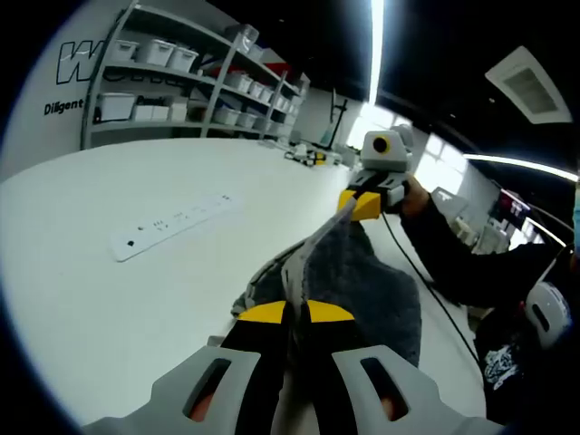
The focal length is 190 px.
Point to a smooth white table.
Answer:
(108, 290)

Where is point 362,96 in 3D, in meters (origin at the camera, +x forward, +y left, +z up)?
(4.610, -2.022, 3.549)

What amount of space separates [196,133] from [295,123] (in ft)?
11.677

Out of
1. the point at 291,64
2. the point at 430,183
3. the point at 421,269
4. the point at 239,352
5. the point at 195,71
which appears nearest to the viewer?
the point at 239,352

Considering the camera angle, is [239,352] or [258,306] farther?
[258,306]

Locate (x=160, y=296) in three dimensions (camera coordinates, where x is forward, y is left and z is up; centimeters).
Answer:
(14.9, 13.4, -8.1)

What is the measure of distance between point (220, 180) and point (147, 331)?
40.4cm

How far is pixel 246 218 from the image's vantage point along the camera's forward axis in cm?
34.5

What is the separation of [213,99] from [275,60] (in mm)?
2577

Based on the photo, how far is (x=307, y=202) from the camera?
53.0 cm

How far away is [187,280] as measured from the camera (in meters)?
0.182

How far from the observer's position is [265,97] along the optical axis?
2.897 meters

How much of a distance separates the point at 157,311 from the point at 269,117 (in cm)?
368.8

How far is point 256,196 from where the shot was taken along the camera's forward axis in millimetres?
451

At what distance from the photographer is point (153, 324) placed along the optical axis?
11.9 cm

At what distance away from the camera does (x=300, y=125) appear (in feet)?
17.467

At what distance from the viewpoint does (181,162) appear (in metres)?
0.489

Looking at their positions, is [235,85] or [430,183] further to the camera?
[430,183]
